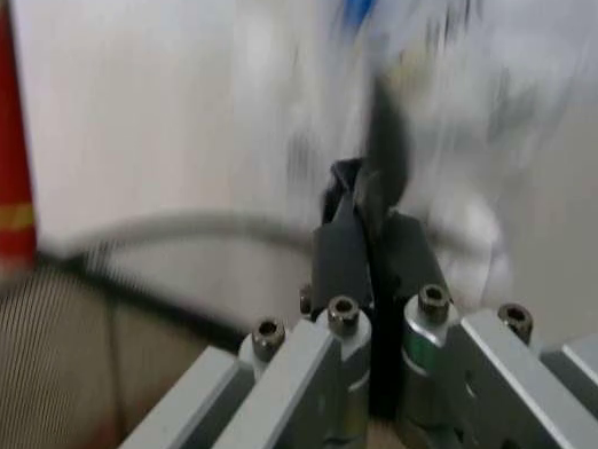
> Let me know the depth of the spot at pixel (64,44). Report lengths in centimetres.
72.1 centimetres
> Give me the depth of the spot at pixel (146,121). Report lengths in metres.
0.653 metres
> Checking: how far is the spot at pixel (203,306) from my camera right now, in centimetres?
65.9 centimetres
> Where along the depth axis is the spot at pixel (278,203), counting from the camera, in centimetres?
47.5 centimetres
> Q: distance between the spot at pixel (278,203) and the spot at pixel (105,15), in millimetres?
441 millimetres
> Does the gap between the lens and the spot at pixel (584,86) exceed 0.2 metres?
yep
